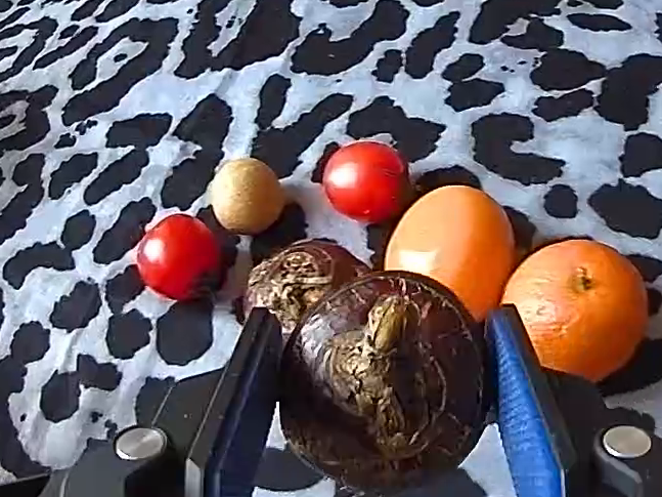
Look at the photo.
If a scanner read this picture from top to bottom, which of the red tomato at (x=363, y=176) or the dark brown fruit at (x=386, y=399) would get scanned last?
the dark brown fruit
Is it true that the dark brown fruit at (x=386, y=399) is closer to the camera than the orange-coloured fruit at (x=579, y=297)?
yes
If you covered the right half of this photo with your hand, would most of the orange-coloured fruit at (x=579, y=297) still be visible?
no
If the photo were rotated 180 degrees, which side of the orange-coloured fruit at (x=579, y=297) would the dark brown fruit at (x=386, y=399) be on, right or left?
right
